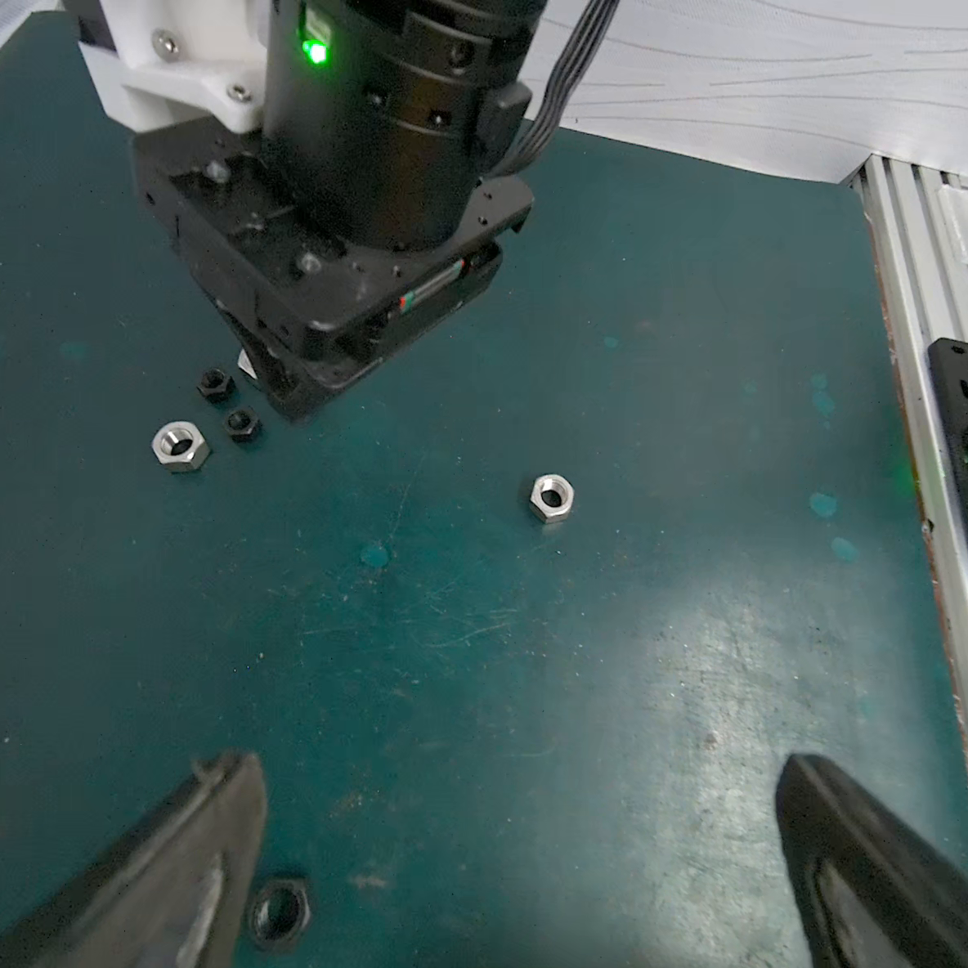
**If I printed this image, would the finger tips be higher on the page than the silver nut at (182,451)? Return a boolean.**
false

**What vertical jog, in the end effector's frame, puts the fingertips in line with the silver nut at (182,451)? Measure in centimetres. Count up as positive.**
-3.9

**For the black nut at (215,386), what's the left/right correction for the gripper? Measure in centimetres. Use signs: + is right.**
-17.9

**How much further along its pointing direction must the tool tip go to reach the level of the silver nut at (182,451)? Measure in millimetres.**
215

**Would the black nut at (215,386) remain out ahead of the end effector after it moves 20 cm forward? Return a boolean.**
true

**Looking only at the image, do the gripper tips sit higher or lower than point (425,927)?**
higher

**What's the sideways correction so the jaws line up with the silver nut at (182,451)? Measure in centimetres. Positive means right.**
-18.7

